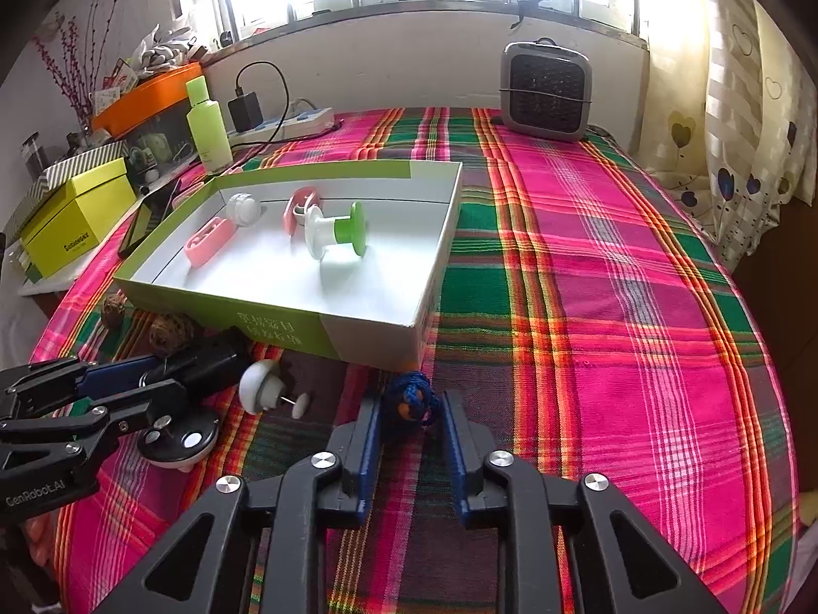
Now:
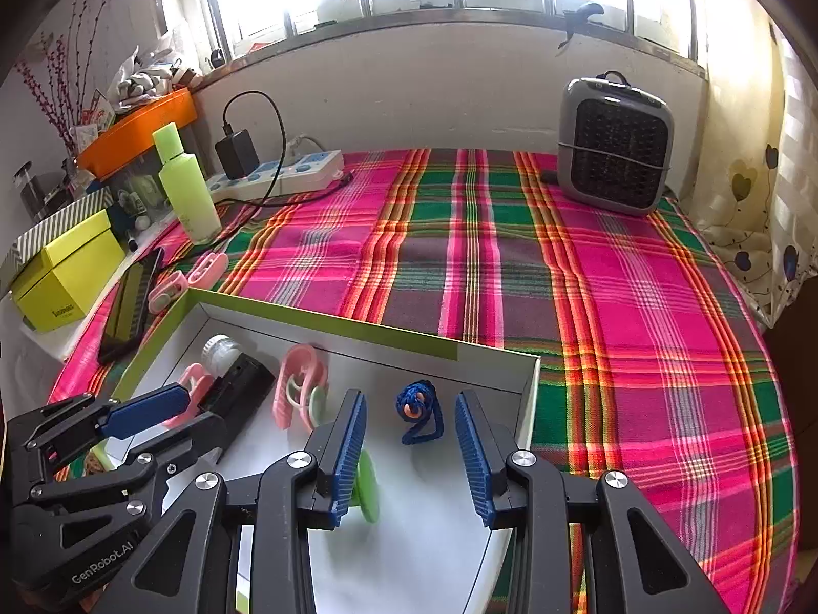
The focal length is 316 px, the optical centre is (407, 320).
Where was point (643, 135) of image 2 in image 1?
[562, 77]
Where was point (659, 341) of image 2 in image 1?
[575, 194]
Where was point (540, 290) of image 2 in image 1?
[478, 167]
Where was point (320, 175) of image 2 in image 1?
[316, 122]
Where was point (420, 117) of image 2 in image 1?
[397, 86]
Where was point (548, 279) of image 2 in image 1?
[485, 163]
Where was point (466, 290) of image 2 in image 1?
hidden
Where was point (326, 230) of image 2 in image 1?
[322, 149]
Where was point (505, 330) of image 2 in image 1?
hidden
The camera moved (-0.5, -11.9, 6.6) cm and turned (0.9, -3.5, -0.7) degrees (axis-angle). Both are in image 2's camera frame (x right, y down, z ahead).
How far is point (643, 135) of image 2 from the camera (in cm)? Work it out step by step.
Match in image 1: (562, 77)
Lens distortion: too large to triangulate
Estimated depth ≈ 18.7 cm
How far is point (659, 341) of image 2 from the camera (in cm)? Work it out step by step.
Match in image 1: (575, 194)
Lens distortion: too large to triangulate
Estimated depth ≈ 16.0 cm
